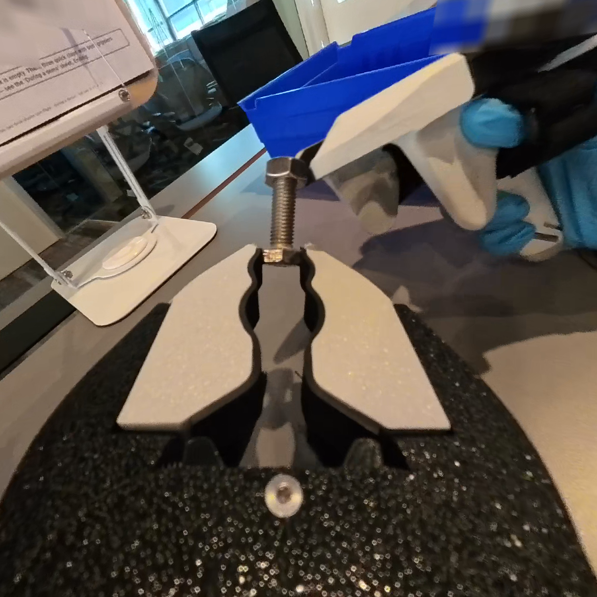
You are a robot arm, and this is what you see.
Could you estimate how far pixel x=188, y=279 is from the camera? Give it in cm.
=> 32.0 centimeters
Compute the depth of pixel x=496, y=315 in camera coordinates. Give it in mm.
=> 186 millimeters
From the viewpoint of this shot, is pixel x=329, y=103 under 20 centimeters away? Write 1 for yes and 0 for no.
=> 0
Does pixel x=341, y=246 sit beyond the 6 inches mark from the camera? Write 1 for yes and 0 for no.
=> 1
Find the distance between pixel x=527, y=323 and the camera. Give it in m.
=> 0.178 meters
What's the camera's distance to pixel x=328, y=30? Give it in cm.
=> 359.2 centimeters
